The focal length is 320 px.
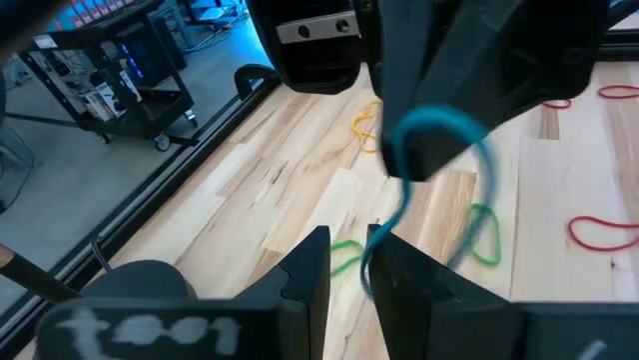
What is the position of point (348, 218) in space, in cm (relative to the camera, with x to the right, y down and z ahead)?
(3.2, 4.1, 38.4)

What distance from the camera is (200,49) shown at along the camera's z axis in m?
3.60

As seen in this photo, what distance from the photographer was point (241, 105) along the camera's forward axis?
2.029 ft

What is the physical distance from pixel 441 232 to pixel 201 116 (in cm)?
239.9

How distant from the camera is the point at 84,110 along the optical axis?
2.41 metres

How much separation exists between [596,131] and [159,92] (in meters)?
2.59

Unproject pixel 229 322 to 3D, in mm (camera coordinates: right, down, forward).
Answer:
(-10, 15, 35)

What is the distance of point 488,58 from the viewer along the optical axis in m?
0.07

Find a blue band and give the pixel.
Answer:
(476, 170)

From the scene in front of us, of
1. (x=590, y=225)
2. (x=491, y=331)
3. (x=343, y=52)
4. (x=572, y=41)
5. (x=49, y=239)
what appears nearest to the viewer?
(x=491, y=331)

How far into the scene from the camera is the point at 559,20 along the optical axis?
0.09m

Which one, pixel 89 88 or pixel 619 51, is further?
pixel 89 88

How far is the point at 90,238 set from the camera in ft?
5.57

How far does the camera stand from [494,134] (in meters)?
0.44

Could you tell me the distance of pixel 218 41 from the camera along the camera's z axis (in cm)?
368.0

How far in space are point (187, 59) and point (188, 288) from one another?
3.68 metres

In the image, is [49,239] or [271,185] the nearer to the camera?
[271,185]

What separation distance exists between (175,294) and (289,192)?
0.601 feet
